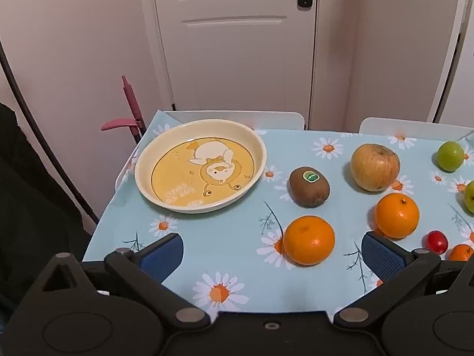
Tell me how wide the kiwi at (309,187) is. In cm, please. It measures about 5.5 cm.
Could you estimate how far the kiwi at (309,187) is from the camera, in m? It's roughly 0.367 m from the lens.
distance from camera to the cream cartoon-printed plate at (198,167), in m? Looks like 0.437 m.
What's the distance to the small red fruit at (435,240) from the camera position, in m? The depth is 0.310 m.
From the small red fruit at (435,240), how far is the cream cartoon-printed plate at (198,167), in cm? Just about 37.0 cm.
